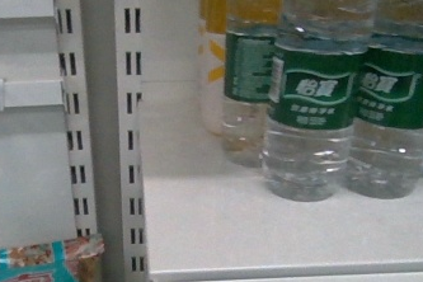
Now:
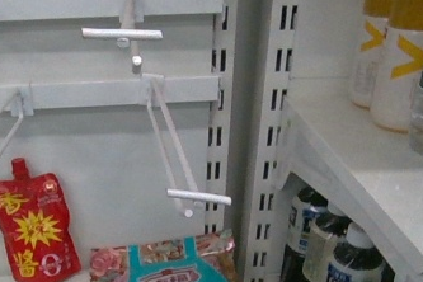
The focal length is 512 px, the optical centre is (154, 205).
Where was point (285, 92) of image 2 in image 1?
[139, 95]
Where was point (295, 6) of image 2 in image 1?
[137, 9]
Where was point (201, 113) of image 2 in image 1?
[56, 117]
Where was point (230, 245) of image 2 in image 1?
[99, 250]
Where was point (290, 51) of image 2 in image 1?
[139, 54]
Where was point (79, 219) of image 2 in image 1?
out of view
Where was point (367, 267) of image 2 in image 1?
hidden
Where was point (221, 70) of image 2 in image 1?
[72, 74]
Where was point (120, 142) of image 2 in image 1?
out of view
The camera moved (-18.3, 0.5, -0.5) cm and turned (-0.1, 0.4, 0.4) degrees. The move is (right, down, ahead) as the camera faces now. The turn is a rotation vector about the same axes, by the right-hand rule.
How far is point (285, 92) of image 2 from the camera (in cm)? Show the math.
In image 1: (139, 95)
Lens distortion: small
With the camera's turn undone = (139, 95) rotated by (0.1, -0.4, -0.4) degrees = (135, 94)
Shift in x = 135 - 285 = -150 px
Pixels from centre = 135 - 154 = -19 px
Depth = (focal length * move right - pixels from centre * move ahead) / shift = (512 * (-18.3) - (-19) * (-0.5)) / (-150) = (-9369.6 - 9.5) / (-150) = -9379.1 / (-150) = 62.5 cm
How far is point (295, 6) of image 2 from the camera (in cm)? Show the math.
In image 1: (137, 9)
Lens distortion: small
With the camera's turn undone = (137, 9) rotated by (0.1, -0.4, -0.4) degrees = (132, 8)
Shift in x = 132 - 295 = -163 px
Pixels from centre = 132 - 154 = -22 px
Depth = (focal length * move right - pixels from centre * move ahead) / shift = (512 * (-18.3) - (-22) * (-0.5)) / (-163) = (-9369.6 - 11) / (-163) = -9380.6 / (-163) = 57.5 cm
